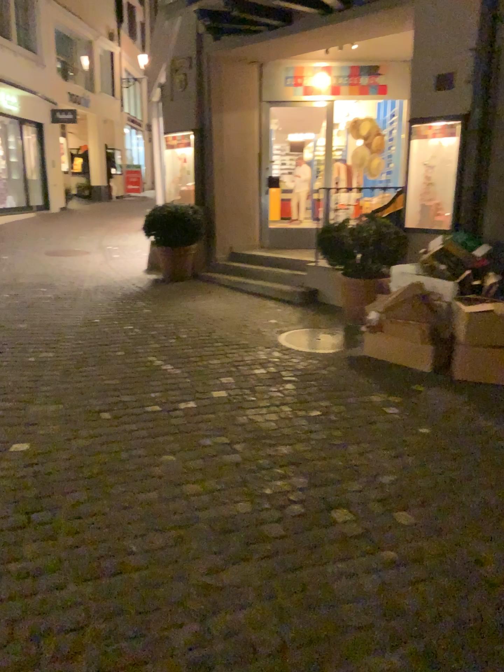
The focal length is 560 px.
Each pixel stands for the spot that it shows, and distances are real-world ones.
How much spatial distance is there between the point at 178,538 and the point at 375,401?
71.8 inches

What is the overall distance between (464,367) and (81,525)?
9.48 feet

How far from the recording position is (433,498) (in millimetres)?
2537

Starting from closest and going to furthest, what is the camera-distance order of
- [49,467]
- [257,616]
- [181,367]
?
[257,616]
[49,467]
[181,367]

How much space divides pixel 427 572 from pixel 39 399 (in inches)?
97.8

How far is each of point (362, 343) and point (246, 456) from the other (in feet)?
6.52

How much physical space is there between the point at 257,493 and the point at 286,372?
5.32ft

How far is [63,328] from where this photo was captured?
499 cm

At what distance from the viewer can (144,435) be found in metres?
3.06

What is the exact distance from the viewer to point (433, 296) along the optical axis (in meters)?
4.29

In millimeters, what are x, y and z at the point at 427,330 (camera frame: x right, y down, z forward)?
(1340, 16, 4230)

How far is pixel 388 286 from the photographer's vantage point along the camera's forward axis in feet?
15.9

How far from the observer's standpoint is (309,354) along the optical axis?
4.52 meters

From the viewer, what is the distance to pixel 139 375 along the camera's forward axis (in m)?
3.93

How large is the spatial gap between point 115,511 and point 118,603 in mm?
538

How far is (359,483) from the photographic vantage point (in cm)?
264

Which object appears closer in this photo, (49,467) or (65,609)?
(65,609)

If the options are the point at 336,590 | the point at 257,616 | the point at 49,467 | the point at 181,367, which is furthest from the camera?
the point at 181,367

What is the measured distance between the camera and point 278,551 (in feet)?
7.02

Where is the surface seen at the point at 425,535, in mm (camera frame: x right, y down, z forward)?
(709, 841, 2271)

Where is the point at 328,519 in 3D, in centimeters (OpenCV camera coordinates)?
(32, 80, 235)

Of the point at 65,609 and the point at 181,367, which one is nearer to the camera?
the point at 65,609
